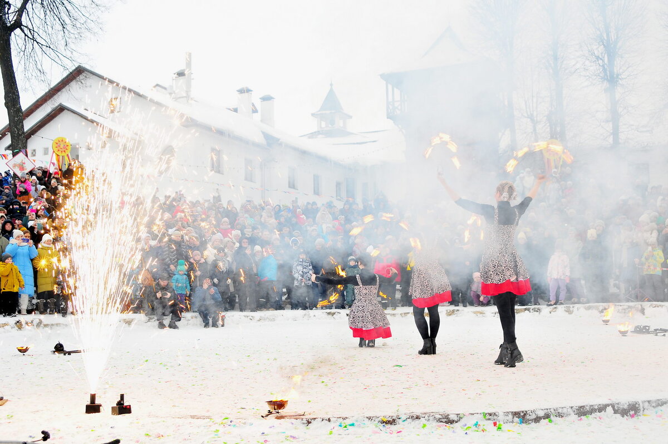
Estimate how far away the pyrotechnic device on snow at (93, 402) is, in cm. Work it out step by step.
Opposite edges: (93, 393), (93, 413)
Physical size ≈ 16.4 cm
Size in pixels = 413 − 393 = 20 px
Focal length ≈ 600 px
Depth = focal length × physical size ÷ size in pixels = 600 × 16.4 ÷ 20 = 492.0 cm
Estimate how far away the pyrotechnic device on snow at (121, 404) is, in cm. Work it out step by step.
Opposite edges: (121, 393), (121, 414)
Physical size ≈ 17.0 cm
Size in pixels = 414 − 393 = 21 px
Depth = focal length × physical size ÷ size in pixels = 600 × 17.0 ÷ 21 = 485.7 cm
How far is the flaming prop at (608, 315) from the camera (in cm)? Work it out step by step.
Opposite edges: (611, 303), (605, 324)
Physical size ≈ 41.0 cm
Size in pixels = √((611 − 605)² + (324 − 303)²) = 22 px
Depth = focal length × physical size ÷ size in pixels = 600 × 41.0 ÷ 22 = 1118.2 cm
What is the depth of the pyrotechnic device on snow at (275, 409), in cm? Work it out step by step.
Opposite edges: (262, 417), (288, 400)
Physical size ≈ 24.2 cm
Size in pixels = √((288 − 262)² + (417 − 400)²) = 31 px
Depth = focal length × physical size ÷ size in pixels = 600 × 24.2 ÷ 31 = 468.4 cm
